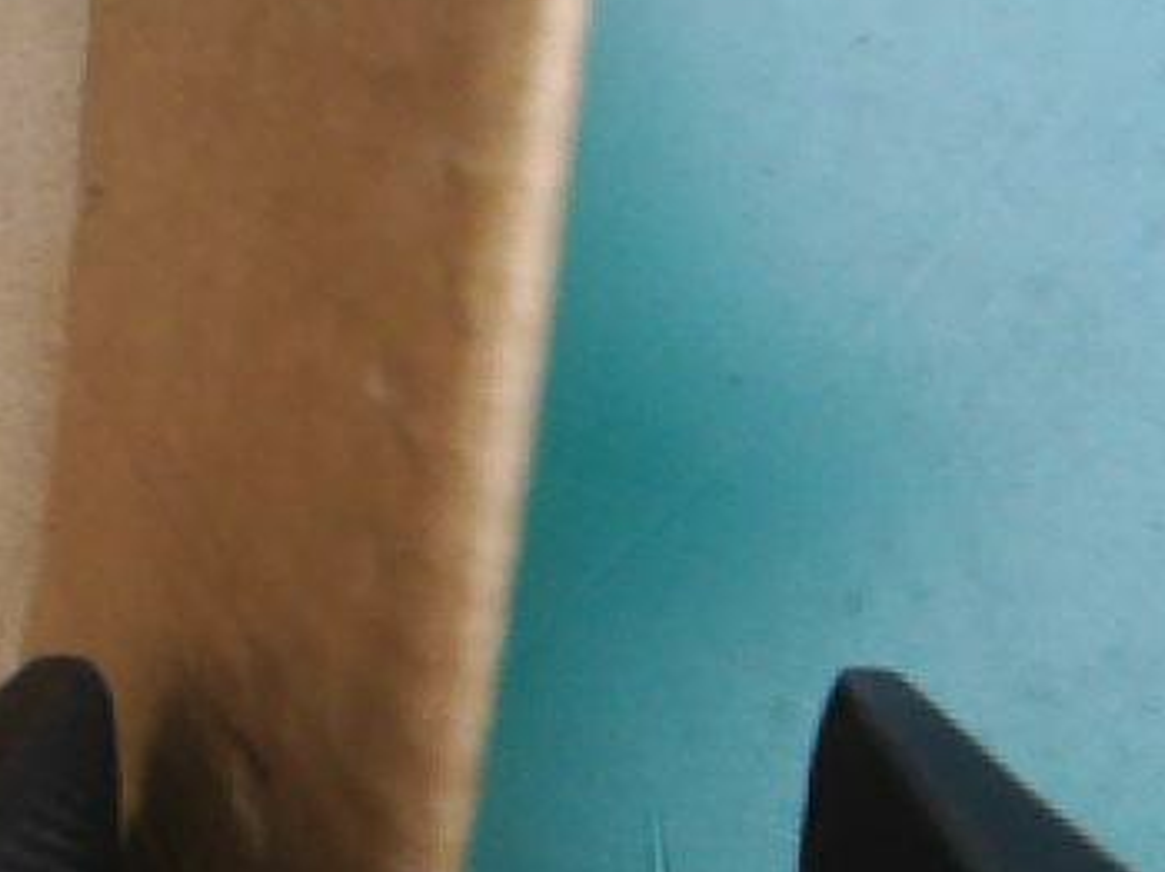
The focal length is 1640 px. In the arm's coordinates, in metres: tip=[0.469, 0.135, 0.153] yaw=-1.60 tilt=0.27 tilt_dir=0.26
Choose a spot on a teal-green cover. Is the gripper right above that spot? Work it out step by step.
Teal-green cover: at (1050, 128)
Going straight down, the gripper lands at: (498, 579)
Error right in the image ≈ 0.057 m
Error up in the image ≈ 0.052 m
Image right, in the arm's axes = (cos(yaw), sin(yaw)) = (cos(-1.60), sin(-1.60)) = (-0.029, -1.000)
Image up, in the arm's axes = (-sin(yaw), cos(yaw)) = (1.000, -0.029)
Move = error right × image right + error up × image up = 0.057 × (-0.029, -1.000) + 0.052 × (1.000, -0.029) = (0.050, -0.059) m
Target = tip + move = (0.469, 0.135) + (0.050, -0.059) = (0.519, 0.076) m
Distance to move = √(0.050² + (-0.059)²) = 0.077 m
Lined up (within 0.02 m)? 0.077 ≥ 0.02, so no
